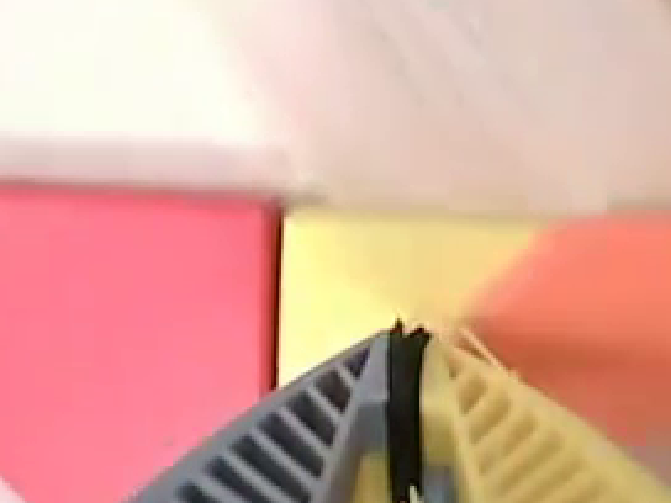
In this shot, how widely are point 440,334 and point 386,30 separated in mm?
38

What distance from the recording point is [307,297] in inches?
5.62

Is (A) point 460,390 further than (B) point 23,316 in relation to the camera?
No

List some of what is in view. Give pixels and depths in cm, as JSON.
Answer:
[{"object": "red triangle", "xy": [18, 331], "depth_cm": 14.7}]

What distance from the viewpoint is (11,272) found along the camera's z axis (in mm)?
144

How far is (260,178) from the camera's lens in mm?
141

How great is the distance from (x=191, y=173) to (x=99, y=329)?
0.023 metres

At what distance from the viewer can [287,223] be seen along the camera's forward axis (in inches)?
5.53

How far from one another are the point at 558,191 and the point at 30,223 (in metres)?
0.065

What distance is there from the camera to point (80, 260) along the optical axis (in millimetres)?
143

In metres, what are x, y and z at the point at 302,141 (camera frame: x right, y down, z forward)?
(-0.004, -0.014, 0.139)

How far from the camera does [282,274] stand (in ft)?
0.467

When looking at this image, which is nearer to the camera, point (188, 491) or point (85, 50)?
point (188, 491)

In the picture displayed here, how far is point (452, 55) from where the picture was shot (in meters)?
0.134

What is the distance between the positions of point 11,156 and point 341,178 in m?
0.041

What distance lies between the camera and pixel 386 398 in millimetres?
116

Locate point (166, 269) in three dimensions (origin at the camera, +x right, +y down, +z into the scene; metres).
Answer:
(-0.021, 0.002, 0.141)
